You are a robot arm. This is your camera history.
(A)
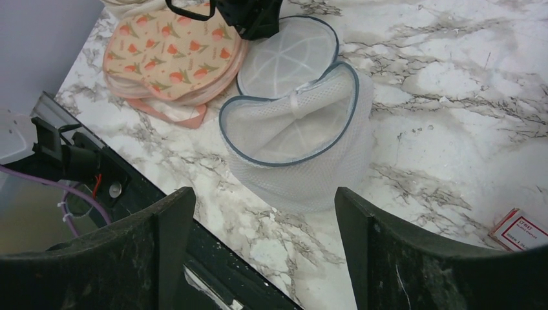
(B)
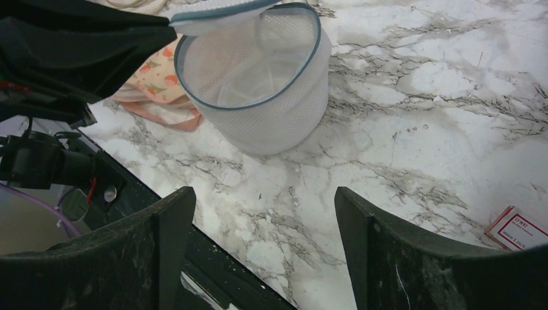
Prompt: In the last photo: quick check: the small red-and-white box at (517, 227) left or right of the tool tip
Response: right

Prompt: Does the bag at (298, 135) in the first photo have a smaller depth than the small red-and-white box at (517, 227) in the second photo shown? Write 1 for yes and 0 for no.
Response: 0

